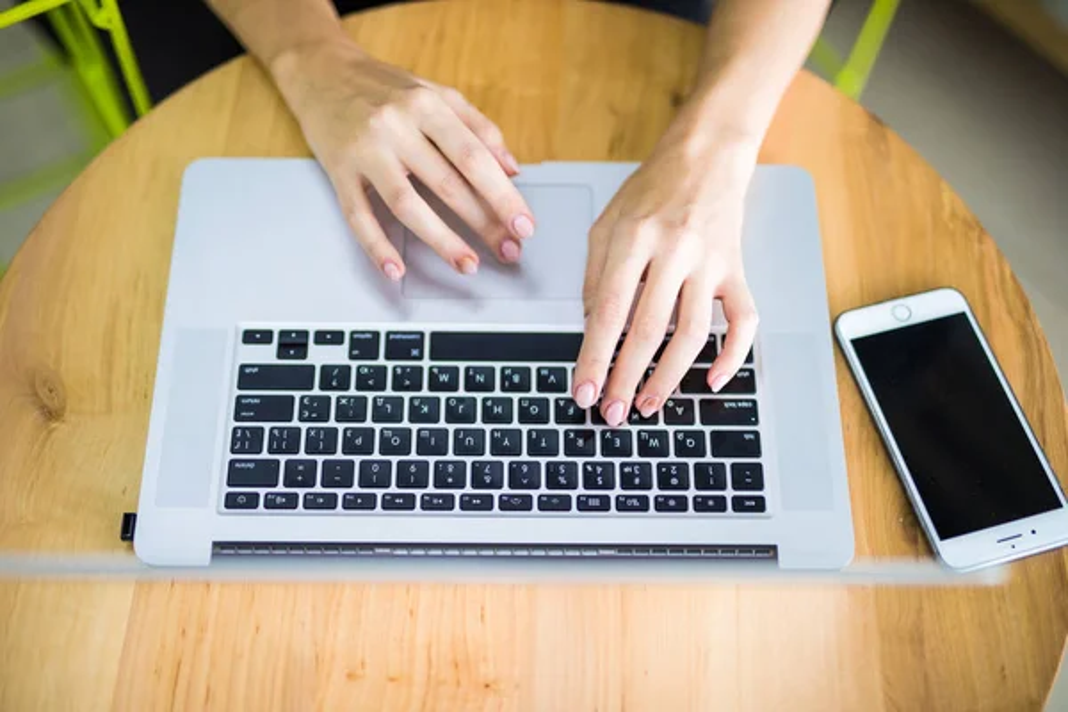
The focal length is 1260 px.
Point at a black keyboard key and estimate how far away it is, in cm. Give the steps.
Location: (504, 346)
Edges: (431, 346), (581, 346)
Size in the image = 581 − 431 = 150 px
Real size ≈ 8.1 cm
Distance from the camera = focal length × real size / size in the image = 1260 × 8.1 / 150 = 68.0 cm
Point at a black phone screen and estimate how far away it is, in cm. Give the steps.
Location: (954, 426)
Edges: (898, 330), (1010, 520)
Size in the image = √((1010 − 898)² + (520 − 330)²) = 221 px
Real size ≈ 11.8 cm
Distance from the camera = focal length × real size / size in the image = 1260 × 11.8 / 221 = 67.3 cm
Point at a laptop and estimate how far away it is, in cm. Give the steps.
Location: (470, 394)
Edges: (161, 367), (839, 426)
Size in the image = √((839 − 161)² + (426 − 367)²) = 681 px
Real size ≈ 35.9 cm
Distance from the camera = focal length × real size / size in the image = 1260 × 35.9 / 681 = 66.4 cm
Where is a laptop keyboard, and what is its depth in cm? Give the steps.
Location: (476, 433)
Edges: (230, 412), (759, 449)
Size in the image = √((759 − 230)² + (449 − 412)²) = 530 px
Real size ≈ 27.7 cm
Distance from the camera = focal length × real size / size in the image = 1260 × 27.7 / 530 = 65.9 cm
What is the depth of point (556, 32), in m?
0.790
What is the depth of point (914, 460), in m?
0.668
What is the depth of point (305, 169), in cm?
73.3
